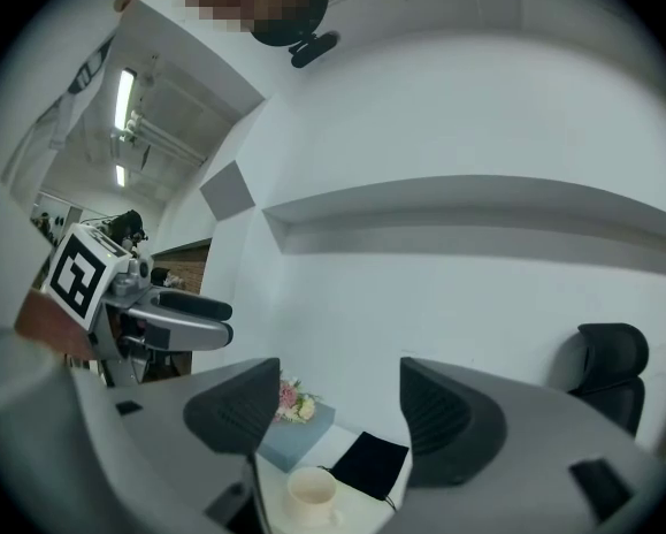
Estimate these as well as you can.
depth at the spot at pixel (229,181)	641 millimetres
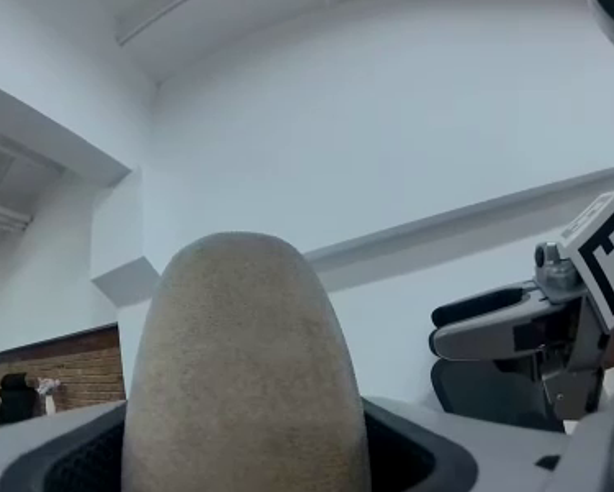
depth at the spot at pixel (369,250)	1048 millimetres
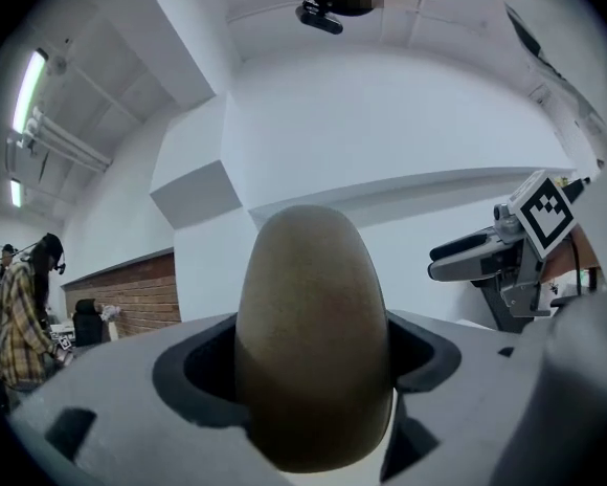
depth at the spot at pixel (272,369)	55 millimetres
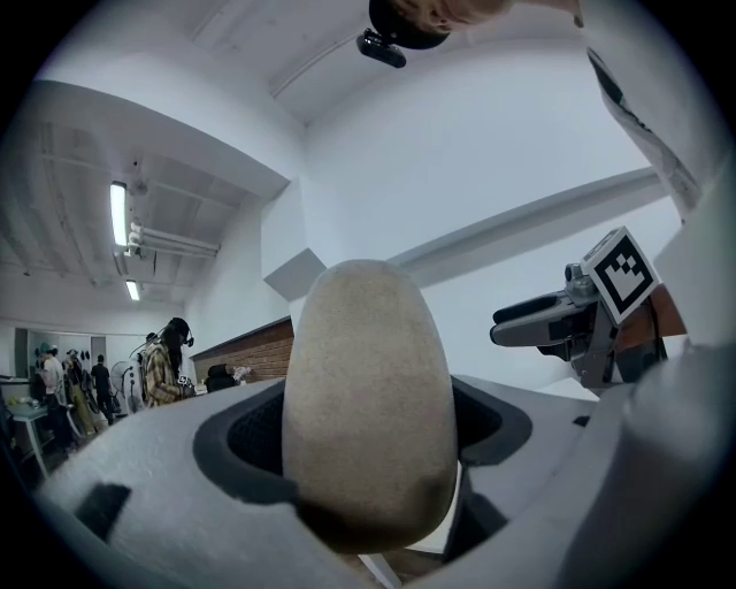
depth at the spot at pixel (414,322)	94 millimetres
